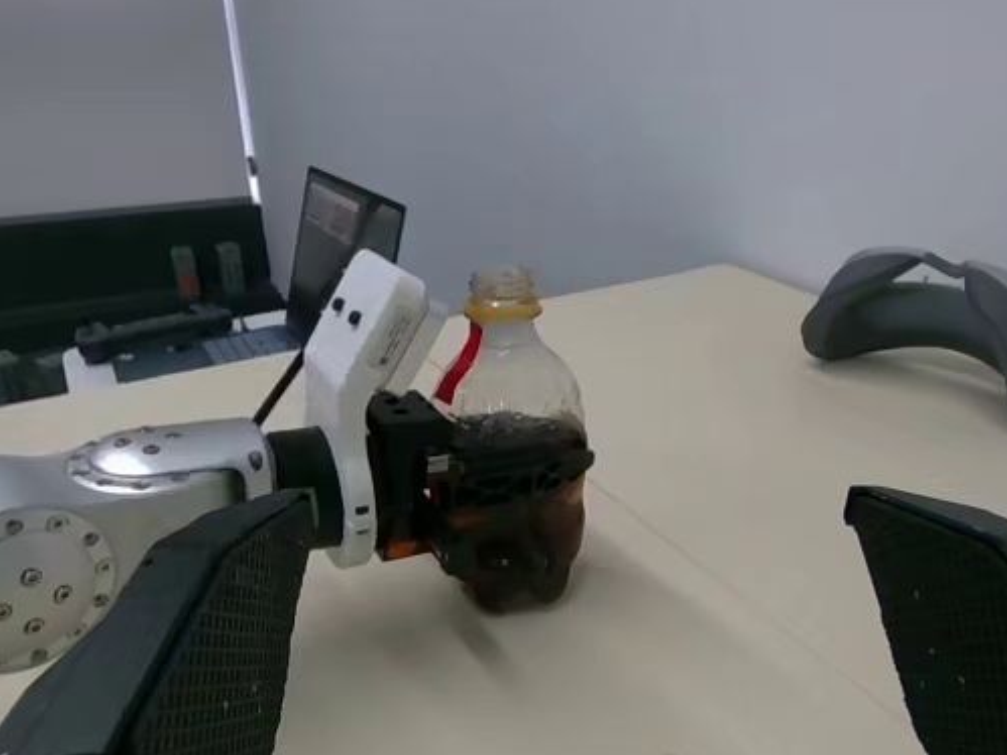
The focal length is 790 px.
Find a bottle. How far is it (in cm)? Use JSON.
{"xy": [509, 396], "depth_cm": 31.6}
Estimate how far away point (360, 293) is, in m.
0.28
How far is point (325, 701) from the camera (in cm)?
30.7
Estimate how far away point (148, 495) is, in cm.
24.4
